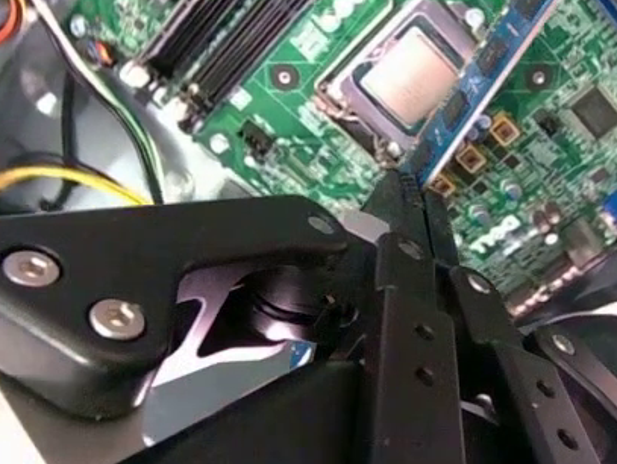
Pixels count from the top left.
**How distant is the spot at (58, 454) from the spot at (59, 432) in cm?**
0.3

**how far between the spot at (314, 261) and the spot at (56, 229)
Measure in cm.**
4.5

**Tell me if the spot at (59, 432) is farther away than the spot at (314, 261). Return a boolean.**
False

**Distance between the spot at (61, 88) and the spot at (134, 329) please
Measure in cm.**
23.6

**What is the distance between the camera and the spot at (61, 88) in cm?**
28.1

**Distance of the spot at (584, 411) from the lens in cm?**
10.6

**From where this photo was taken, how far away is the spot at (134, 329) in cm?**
7.6

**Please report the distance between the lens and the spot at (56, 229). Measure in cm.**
8.6

